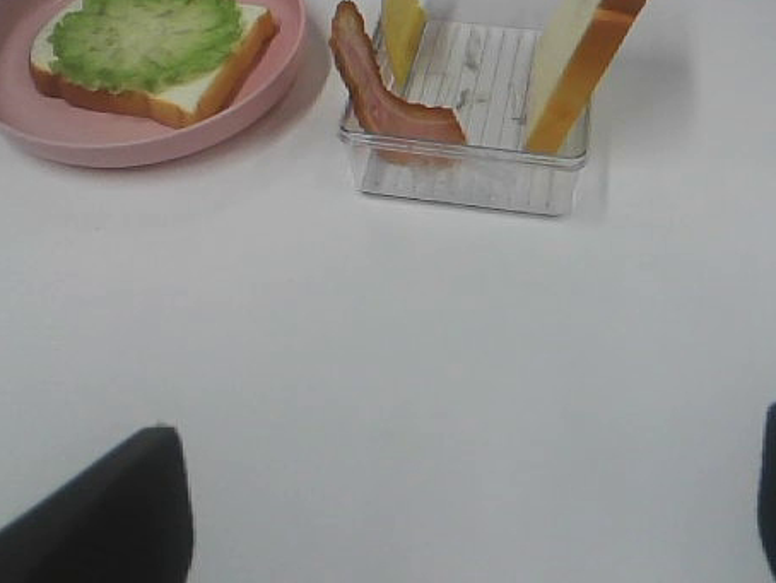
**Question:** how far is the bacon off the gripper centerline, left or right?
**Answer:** left 3.3 cm

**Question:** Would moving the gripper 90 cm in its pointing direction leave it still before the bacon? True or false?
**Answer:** false

